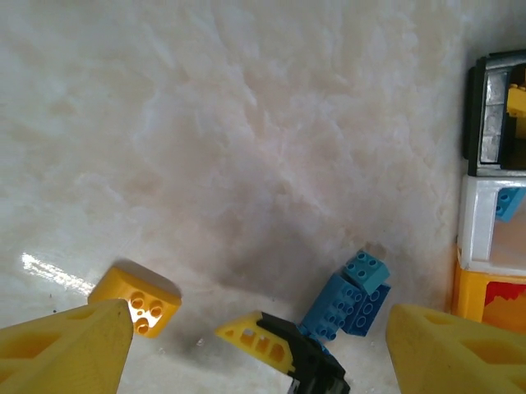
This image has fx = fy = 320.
1. Were the yellow lego near [136, 300] moved across to the gripper's other side, would it appear right of the gripper in the image?
yes
2. Seen from the wrist camera, if a straight sideways move brings the gripper against the blue legos near [349, 300], which side of the blue legos near [349, 300], right or left, stays untouched?
right
3. Is it untrue that the blue legos near [349, 300] is not right of the yellow lego near [136, 300]?
yes
